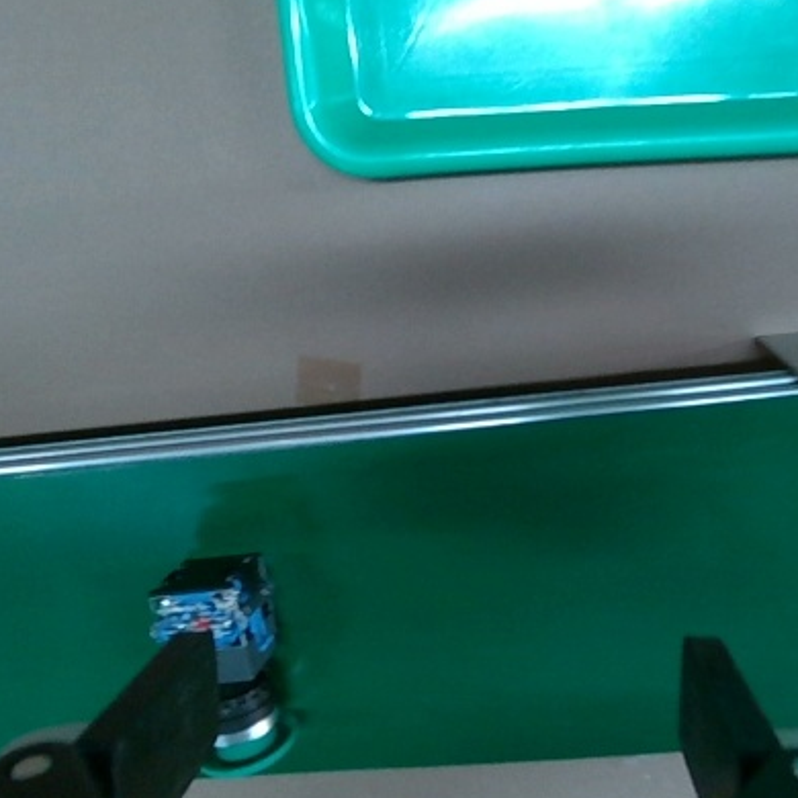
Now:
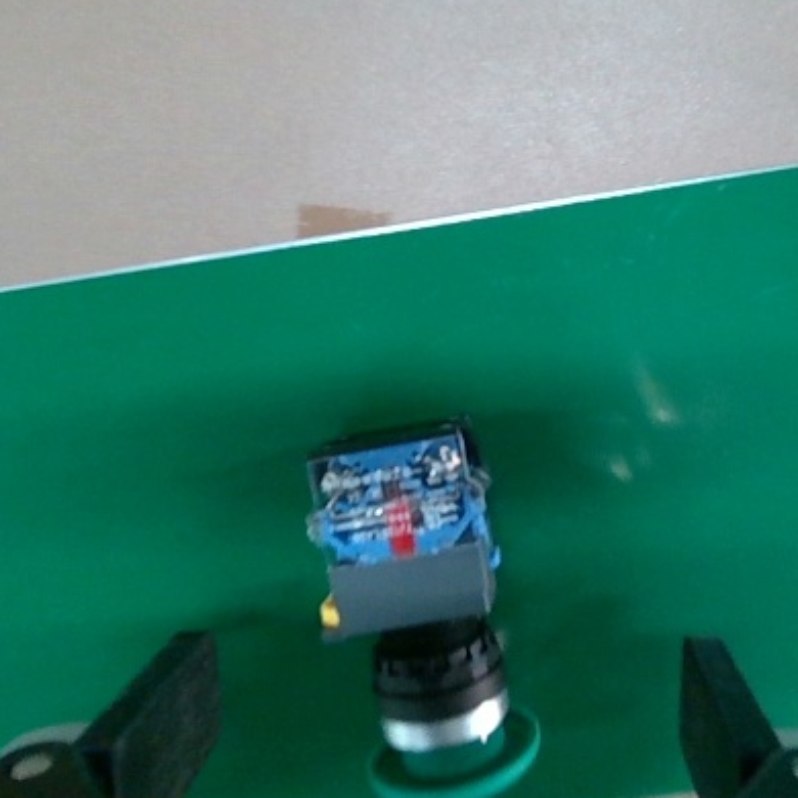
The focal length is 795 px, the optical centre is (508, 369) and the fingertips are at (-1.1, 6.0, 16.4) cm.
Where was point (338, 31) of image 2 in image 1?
[328, 241]
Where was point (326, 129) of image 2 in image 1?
[319, 309]
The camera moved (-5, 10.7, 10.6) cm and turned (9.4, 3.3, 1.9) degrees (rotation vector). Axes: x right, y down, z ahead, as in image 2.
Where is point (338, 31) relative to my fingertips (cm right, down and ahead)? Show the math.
Same point in image 1: (328, 241)
Lens distortion: small
With the camera's turn undone = (328, 241) rotated by (-9.4, -3.3, -1.9) degrees = (280, 378)
Parallax in y = 378 − 31 = 347 px
Pixels from centre = 378 − 369 = 9 px
Depth = (focal length × move down − pixels from centre × move ahead) / parallax = (795 × 10.7 − 9 × 10.6) / 347 = (8506.5 − 95.4) / 347 = 8411.1 / 347 = 24.2 cm
Right of the camera = (x − centre x) × depth / focal length = (338 − 508) × 24.2 / 795 = -5.2 cm
Down from the camera = (y − centre y) × depth / focal length = (31 − 369) × 24.2 / 795 = -10.3 cm
Offset = (right, down, depth) − fingertips = (-5.2, -10.3, 24.2) − (-1.1, 6.0, 16.4) = (-4.1, -16.3, 7.8) cm
Would the fingertips close on that exact spot? no
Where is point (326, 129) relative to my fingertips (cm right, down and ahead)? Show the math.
Same point in image 1: (319, 309)
Lens distortion: small
With the camera's turn undone = (319, 309) rotated by (-9.4, -3.3, -1.9) degrees = (270, 447)
Parallax in y = 447 − 129 = 318 px
Pixels from centre = 447 − 369 = 78 px
Depth = (focal length × move down − pixels from centre × move ahead) / parallax = (795 × 10.7 − 78 × 10.6) / 318 = (8506.5 − 826.8) / 318 = 7679.7 / 318 = 24.1 cm
Right of the camera = (x − centre x) × depth / focal length = (326 − 508) × 24.1 / 795 = -5.5 cm
Down from the camera = (y − centre y) × depth / focal length = (129 − 369) × 24.1 / 795 = -7.3 cm
Offset = (right, down, depth) − fingertips = (-5.5, -7.3, 24.1) − (-1.1, 6.0, 16.4) = (-4.4, -13.3, 7.7) cm
Would the fingertips close on that exact spot? no
